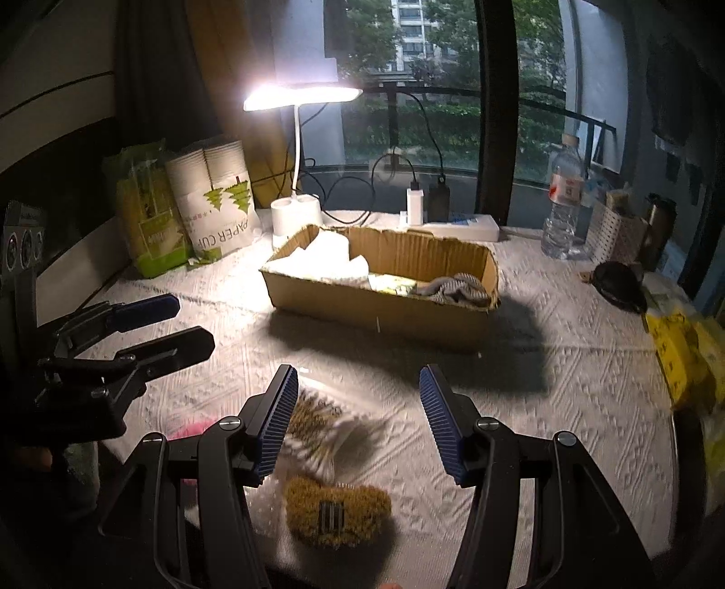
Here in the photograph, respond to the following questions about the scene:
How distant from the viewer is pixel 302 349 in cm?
30.1

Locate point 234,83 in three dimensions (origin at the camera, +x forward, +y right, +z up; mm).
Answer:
(403, -251, 432)

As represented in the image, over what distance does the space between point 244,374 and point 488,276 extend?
297 mm

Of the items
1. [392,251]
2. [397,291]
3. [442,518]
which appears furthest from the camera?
[392,251]

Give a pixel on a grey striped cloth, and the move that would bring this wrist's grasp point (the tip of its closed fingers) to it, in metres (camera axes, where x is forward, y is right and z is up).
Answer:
[458,288], offset (0.159, 0.107, 0.045)

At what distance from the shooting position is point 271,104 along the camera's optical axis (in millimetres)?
281

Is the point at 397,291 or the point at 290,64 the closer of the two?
the point at 397,291

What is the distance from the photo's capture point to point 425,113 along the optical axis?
1.662 ft

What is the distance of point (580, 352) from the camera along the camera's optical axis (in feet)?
0.813

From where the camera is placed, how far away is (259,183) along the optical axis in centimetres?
57.5

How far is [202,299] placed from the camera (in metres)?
0.376

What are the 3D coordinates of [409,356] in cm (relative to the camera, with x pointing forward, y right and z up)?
(28.3, 5.3, -6.2)

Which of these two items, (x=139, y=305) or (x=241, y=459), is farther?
(x=139, y=305)

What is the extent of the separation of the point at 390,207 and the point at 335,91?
345 mm

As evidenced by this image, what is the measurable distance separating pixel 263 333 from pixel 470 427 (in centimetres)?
28.9

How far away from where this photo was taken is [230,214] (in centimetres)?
44.3

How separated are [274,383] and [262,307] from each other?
0.899ft

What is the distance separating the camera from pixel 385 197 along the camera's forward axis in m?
0.621
